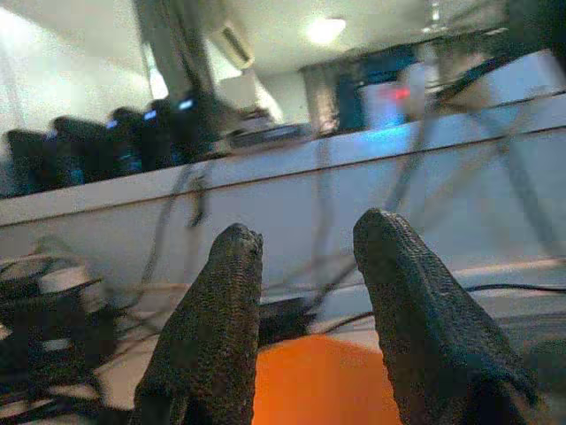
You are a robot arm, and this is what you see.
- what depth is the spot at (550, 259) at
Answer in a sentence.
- From where the picture was taken, the spot at (550, 259) is about 42.4 centimetres away.
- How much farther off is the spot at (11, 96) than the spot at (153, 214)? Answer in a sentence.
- Taking the spot at (153, 214) as the reference, the spot at (11, 96) is farther away by 17.2 centimetres.
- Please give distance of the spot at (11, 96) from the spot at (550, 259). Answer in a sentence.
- Taking depth into account, the spot at (11, 96) and the spot at (550, 259) are 90.8 centimetres apart.
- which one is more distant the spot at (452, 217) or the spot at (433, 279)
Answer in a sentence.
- Ranking the spot at (452, 217) and the spot at (433, 279) by depth, the farther comes out as the spot at (452, 217).
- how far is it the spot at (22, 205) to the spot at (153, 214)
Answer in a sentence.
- In the real scene, the spot at (22, 205) and the spot at (153, 214) are separated by 21.2 centimetres, point to point.
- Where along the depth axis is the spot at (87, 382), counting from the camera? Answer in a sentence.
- Looking through the camera, the spot at (87, 382) is about 39.4 centimetres away.
